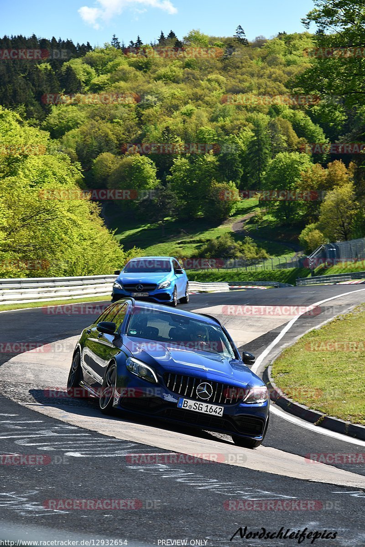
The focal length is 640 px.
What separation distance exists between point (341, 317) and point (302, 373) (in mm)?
8331

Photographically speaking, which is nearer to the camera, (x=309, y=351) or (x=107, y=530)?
(x=107, y=530)

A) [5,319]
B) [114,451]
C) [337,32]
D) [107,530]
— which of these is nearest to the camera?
[107,530]

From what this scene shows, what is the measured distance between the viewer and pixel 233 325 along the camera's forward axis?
21141 mm

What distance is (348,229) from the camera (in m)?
79.9

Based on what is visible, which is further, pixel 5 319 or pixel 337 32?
pixel 337 32

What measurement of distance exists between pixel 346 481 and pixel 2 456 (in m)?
3.36

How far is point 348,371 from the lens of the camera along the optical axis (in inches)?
536

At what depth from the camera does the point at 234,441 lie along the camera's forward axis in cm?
816

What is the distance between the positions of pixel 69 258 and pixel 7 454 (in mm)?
40002

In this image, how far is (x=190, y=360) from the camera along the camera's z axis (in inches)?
320

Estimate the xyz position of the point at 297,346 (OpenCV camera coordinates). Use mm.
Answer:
(3116, 1968, 17344)

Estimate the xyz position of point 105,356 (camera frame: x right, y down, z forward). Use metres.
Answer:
(-1.03, 1.10, 8.52)

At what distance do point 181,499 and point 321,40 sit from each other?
109 feet

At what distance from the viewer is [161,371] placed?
7.75 m

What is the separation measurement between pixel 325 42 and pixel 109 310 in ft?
92.8

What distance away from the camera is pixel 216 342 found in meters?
9.21

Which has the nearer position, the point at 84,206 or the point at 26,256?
the point at 26,256

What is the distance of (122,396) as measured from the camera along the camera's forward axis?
772 cm

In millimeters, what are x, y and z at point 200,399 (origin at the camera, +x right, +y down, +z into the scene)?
(212, 1518, 7742)

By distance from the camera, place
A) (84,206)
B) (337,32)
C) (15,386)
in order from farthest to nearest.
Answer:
(84,206), (337,32), (15,386)

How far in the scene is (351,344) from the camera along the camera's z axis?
16797 millimetres

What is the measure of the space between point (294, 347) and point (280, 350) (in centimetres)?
38
